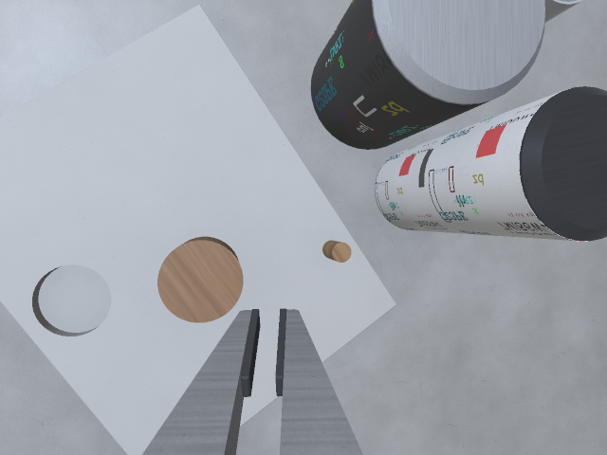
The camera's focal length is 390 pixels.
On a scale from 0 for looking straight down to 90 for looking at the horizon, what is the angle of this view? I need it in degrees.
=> 12°
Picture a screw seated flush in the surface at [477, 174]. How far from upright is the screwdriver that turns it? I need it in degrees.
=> 90°
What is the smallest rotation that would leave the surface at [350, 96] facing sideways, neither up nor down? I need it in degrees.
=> 0°
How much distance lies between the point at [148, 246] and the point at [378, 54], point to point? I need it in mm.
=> 152 millimeters
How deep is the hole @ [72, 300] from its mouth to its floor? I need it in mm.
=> 7 millimeters
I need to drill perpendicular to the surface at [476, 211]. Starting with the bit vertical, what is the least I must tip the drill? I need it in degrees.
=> 90°
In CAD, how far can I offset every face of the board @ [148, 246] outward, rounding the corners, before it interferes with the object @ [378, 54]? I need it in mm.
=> 26 millimeters
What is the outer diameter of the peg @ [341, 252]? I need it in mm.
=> 11 millimeters
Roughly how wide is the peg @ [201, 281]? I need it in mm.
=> 39 millimeters
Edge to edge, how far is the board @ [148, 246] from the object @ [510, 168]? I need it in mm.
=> 28 millimeters
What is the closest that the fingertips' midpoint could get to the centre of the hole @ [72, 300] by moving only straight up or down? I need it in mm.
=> 94 millimeters
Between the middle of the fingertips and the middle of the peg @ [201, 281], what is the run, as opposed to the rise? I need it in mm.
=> 25 millimeters
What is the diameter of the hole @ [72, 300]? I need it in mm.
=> 38 millimeters
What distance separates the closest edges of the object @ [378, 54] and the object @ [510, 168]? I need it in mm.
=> 7 millimeters
